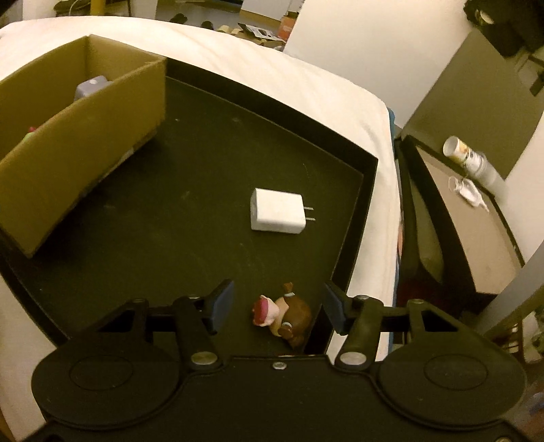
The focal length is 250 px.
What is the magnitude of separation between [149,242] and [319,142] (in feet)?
0.803

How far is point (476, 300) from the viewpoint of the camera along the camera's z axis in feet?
0.861

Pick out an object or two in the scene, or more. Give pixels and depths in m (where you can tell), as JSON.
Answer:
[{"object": "small brown-and-pink figurine", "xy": [284, 315], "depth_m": 0.173}, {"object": "black tray", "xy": [354, 211]}, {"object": "cardboard box", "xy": [85, 143], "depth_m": 0.143}, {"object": "white charger", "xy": [276, 211], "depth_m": 0.228}]

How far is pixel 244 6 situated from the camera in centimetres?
192.0

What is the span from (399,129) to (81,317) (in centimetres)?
168.8

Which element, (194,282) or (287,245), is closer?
(194,282)

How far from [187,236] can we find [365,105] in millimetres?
438

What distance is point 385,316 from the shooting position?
83 mm

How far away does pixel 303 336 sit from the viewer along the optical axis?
7.38 inches

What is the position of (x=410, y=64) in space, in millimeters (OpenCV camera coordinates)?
(754, -914, 1103)

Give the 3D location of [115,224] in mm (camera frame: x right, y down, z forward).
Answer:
(-144, 1, 190)

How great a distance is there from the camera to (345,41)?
113.0 cm

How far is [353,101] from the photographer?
45.2 centimetres

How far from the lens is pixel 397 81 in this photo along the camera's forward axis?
4.001 ft

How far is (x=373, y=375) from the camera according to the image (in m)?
0.049

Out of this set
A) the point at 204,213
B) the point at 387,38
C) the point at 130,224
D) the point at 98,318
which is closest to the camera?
the point at 98,318

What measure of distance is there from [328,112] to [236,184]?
0.237 meters

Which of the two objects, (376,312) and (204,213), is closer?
(376,312)
